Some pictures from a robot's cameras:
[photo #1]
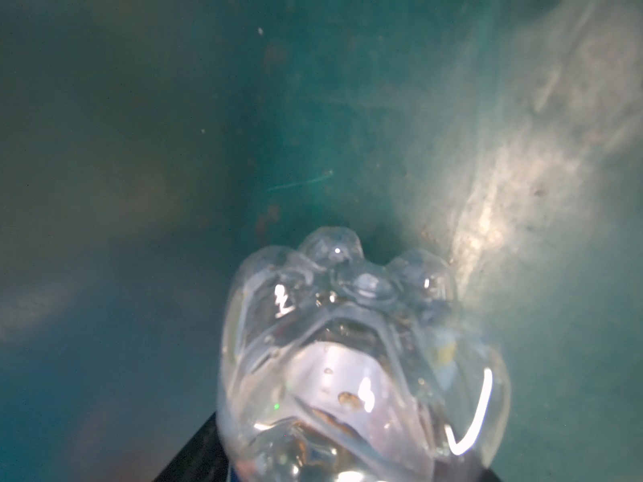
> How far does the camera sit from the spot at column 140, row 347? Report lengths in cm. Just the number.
12.6
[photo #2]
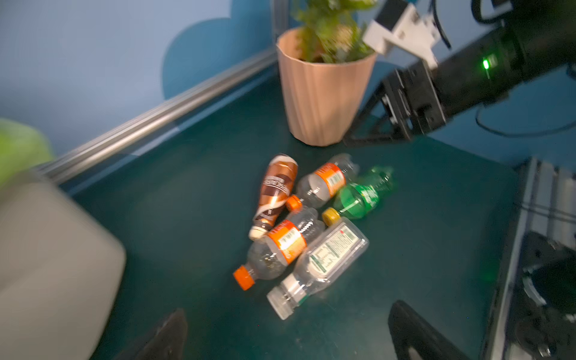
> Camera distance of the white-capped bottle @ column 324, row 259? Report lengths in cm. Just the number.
28.4
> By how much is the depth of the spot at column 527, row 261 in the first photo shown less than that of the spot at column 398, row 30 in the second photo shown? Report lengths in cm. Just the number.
13.3
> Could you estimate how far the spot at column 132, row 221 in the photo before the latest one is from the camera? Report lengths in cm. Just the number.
10.4
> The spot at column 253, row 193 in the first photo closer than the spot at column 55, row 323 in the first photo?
Yes
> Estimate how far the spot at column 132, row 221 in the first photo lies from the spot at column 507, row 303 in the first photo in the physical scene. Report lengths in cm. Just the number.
13.7
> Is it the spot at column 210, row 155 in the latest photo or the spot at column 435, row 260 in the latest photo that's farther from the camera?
spot at column 210, row 155 in the latest photo
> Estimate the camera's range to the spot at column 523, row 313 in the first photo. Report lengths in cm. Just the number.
8.8
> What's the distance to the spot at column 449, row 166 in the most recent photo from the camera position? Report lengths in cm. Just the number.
46.2
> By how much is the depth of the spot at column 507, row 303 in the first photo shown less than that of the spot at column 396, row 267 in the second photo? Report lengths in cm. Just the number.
24.7
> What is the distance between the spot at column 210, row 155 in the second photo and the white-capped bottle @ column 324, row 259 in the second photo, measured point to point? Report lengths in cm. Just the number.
36.0
